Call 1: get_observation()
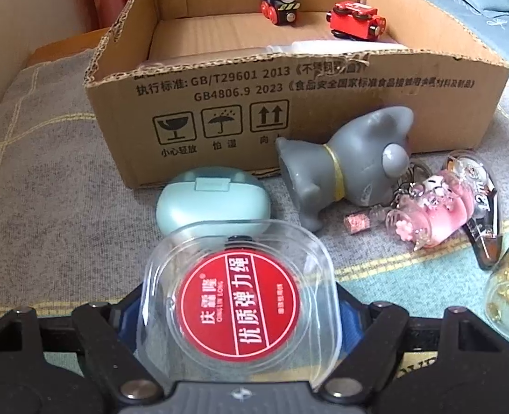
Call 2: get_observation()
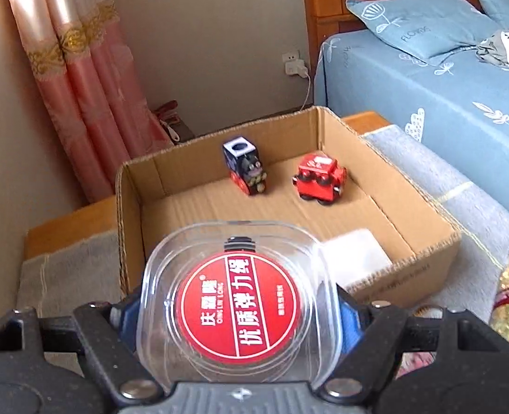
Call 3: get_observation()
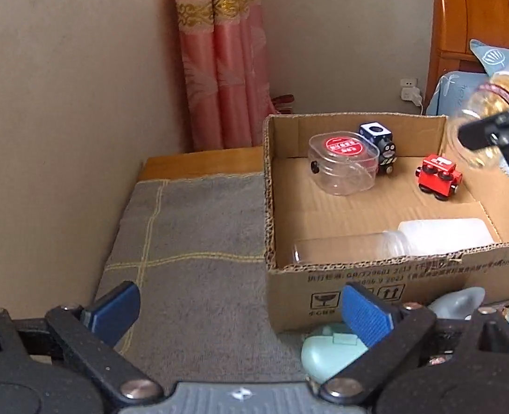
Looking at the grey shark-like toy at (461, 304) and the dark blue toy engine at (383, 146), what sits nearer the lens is the grey shark-like toy.
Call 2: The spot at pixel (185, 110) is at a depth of 1.385 meters.
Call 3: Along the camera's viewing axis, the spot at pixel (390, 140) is 0.385 meters out.
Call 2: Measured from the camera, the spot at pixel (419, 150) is 0.436 meters away.
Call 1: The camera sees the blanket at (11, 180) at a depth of 0.208 meters.
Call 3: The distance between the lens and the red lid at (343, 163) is 0.348 meters.
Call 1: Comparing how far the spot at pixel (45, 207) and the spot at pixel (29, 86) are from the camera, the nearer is the spot at pixel (45, 207).
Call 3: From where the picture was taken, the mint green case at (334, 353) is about 0.224 meters away.
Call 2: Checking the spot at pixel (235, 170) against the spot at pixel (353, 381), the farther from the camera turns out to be the spot at pixel (235, 170).
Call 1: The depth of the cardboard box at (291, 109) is 0.171 meters.
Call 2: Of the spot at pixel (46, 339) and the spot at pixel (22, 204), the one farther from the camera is the spot at pixel (22, 204).
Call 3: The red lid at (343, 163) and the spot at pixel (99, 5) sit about 0.329 meters from each other.
